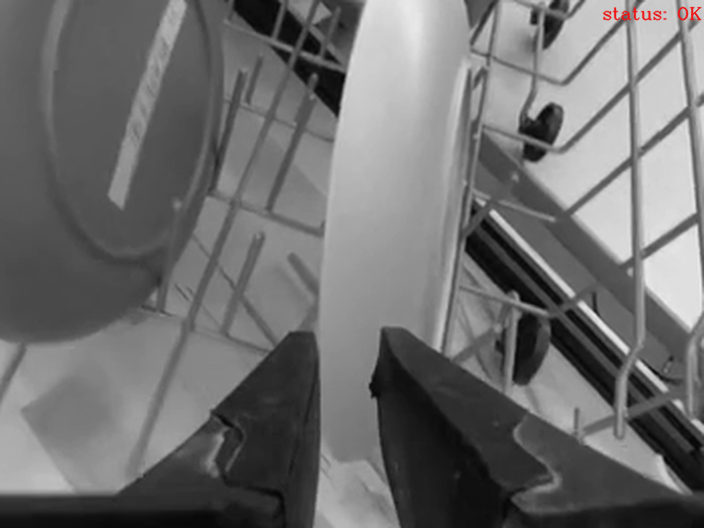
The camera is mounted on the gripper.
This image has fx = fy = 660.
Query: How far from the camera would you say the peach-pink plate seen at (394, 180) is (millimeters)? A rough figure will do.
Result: The distance between the camera and the peach-pink plate seen at (394, 180) comes out to 164 mm.
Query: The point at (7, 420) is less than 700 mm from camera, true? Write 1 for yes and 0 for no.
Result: 1
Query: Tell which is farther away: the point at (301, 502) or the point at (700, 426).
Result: Of the point at (301, 502) and the point at (700, 426), the more remote from the camera is the point at (700, 426).
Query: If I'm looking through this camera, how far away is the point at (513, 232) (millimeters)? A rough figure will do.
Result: The point at (513, 232) lies at roughly 433 mm from the camera.
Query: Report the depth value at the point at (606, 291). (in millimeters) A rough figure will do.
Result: Measured from the camera, the point at (606, 291) is 466 mm away.
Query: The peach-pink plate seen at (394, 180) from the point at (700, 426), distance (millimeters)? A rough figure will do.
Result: The 3D distance between the peach-pink plate seen at (394, 180) and the point at (700, 426) comes to 332 mm.
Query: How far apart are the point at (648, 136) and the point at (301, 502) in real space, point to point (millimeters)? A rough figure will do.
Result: The 3D distance between the point at (648, 136) and the point at (301, 502) comes to 546 mm.
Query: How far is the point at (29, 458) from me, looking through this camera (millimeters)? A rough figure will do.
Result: The z-distance from the camera to the point at (29, 458) is 297 mm.
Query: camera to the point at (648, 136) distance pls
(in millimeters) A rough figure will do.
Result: From the lens, the point at (648, 136) is about 545 mm away.
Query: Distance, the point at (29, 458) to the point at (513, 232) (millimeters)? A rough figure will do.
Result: The vector from the point at (29, 458) to the point at (513, 232) has a length of 311 mm.
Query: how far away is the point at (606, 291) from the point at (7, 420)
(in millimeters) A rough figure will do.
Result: The estimated distance from the point at (606, 291) to the point at (7, 420) is 381 mm.
